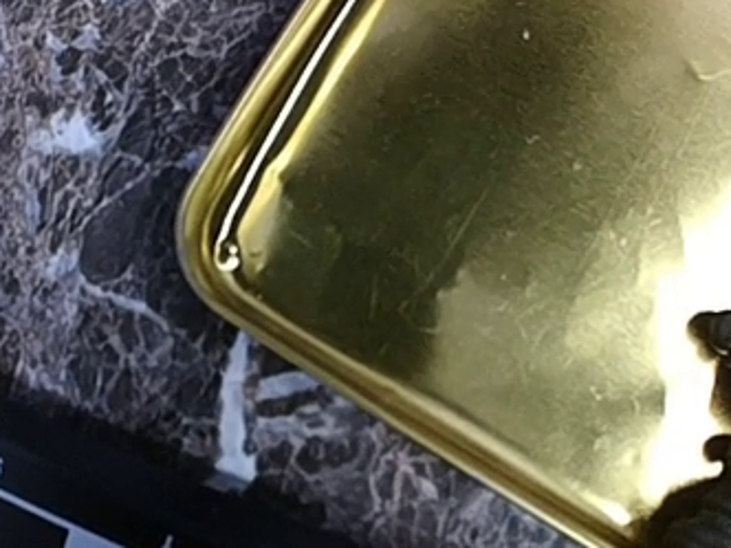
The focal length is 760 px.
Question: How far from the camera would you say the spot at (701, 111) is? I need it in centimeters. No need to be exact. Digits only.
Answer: 13

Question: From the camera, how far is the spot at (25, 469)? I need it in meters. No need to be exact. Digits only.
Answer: 0.11

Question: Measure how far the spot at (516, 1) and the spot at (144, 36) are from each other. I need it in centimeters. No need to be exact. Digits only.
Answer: 7

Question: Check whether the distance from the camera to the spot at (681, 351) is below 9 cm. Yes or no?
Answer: No

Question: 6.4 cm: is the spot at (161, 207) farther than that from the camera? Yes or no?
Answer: Yes

